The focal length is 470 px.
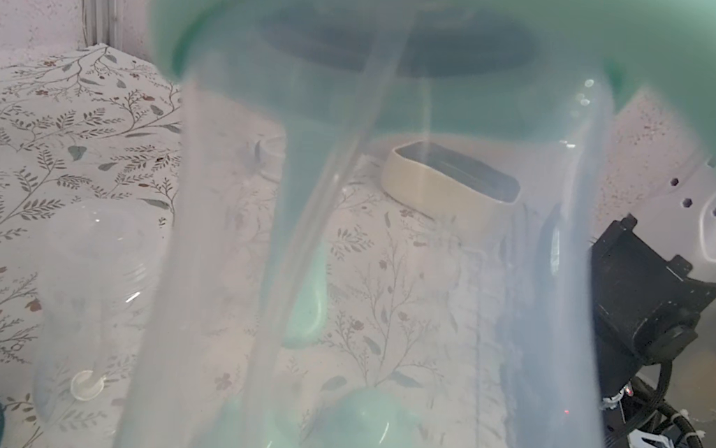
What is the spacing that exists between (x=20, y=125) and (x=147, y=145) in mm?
128

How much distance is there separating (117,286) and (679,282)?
339 mm

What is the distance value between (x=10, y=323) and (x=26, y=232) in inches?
3.80

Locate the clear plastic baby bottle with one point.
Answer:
(362, 300)

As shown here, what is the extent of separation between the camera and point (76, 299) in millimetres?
215

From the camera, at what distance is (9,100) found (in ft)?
1.769

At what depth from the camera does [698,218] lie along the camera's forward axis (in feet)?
1.002

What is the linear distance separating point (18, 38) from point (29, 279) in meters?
0.466

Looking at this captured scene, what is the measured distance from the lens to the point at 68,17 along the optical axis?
28.25 inches

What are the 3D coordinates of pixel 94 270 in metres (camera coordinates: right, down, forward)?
(-0.122, 0.020, 0.214)

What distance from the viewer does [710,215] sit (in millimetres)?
303

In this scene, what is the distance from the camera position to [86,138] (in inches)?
20.49

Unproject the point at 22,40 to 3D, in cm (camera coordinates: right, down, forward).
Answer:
(-47.3, -24.0, 65.9)

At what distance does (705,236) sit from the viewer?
304mm

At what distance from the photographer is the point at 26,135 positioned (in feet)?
1.630
